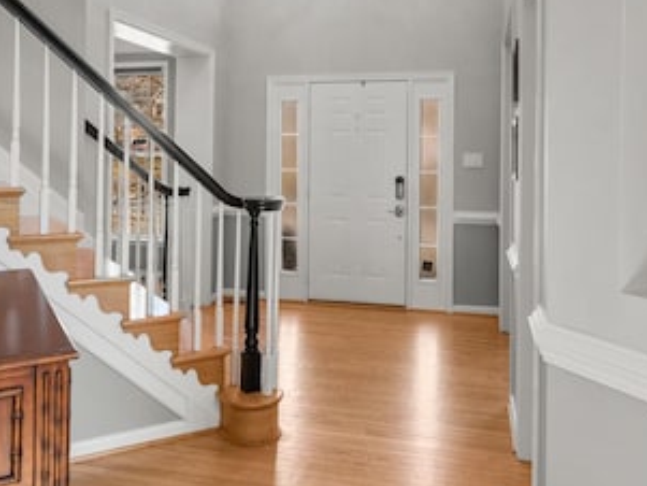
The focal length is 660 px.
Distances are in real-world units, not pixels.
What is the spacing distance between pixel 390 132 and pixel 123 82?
2462 mm

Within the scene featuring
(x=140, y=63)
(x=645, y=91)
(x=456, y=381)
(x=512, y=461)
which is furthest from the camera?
(x=140, y=63)

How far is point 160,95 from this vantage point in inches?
228

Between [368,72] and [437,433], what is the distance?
3.43 meters

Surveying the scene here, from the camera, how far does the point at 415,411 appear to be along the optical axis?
359 cm

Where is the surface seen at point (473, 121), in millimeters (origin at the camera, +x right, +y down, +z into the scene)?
(1293, -1059, 5568)

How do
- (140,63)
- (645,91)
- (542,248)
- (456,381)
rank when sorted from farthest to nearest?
(140,63) > (456,381) > (542,248) > (645,91)

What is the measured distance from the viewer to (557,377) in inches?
71.8

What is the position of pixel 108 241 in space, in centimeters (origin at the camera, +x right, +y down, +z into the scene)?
(-111, -2, 341)

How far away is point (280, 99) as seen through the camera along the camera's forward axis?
597cm

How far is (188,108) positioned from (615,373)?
4.68 metres

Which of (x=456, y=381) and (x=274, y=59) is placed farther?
(x=274, y=59)

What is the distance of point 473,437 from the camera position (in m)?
3.26

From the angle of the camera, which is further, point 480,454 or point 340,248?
point 340,248

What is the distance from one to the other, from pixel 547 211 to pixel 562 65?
393mm

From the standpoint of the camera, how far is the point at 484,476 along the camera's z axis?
288 cm

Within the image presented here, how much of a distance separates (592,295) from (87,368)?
220 centimetres

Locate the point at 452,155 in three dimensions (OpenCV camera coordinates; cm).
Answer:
(112, -77, 568)

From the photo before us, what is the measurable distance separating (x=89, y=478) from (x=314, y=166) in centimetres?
371

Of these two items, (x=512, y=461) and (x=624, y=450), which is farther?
(x=512, y=461)

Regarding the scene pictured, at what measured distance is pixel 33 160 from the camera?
384 centimetres

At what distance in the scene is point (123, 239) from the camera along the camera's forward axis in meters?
3.14

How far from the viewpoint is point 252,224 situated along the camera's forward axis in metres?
3.15
